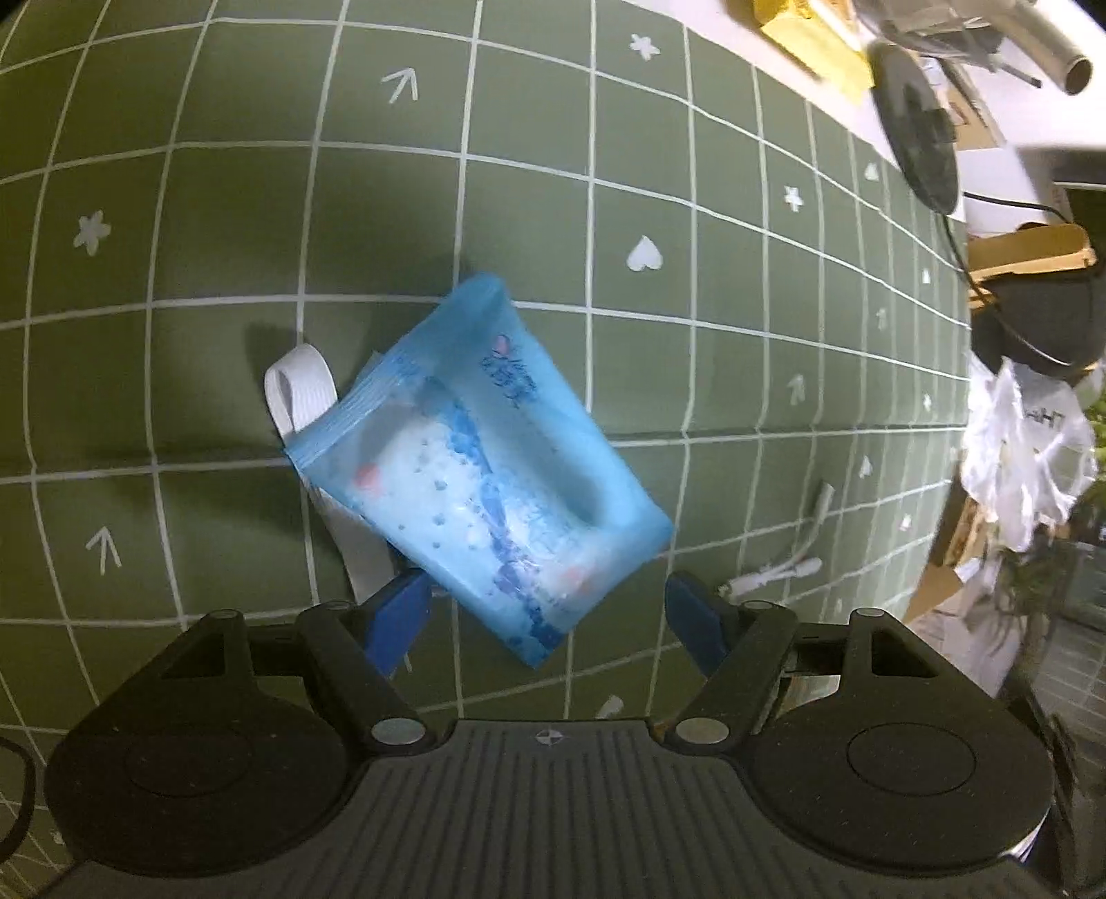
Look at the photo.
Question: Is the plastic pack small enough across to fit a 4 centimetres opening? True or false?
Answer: False

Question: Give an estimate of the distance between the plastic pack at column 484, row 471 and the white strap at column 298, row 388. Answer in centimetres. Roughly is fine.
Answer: 6 centimetres

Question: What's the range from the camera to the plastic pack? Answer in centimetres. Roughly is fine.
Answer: 14 centimetres

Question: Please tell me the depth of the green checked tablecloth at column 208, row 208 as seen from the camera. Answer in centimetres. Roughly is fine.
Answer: 11 centimetres

